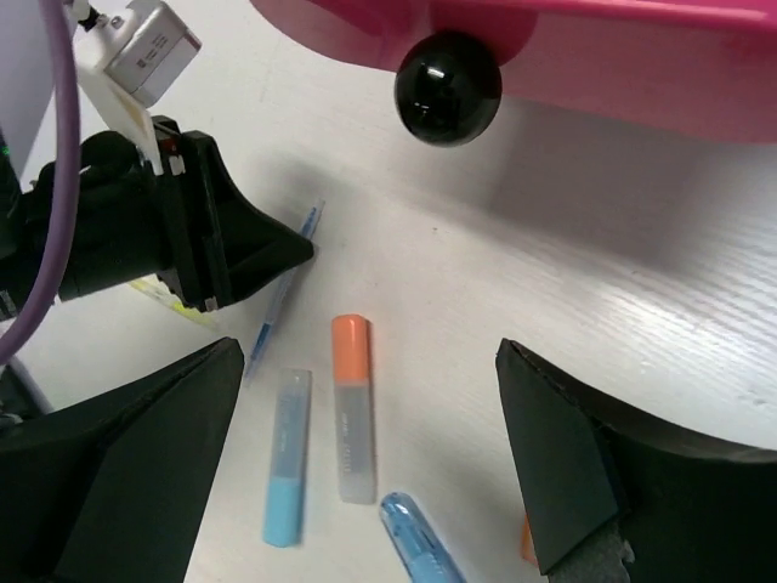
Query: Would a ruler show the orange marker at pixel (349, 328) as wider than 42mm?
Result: No.
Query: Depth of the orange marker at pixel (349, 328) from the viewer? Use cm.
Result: Approximately 30.8cm.
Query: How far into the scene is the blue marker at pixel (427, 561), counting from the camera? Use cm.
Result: Approximately 26.8cm.
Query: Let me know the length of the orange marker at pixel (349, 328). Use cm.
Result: Approximately 12.0cm.
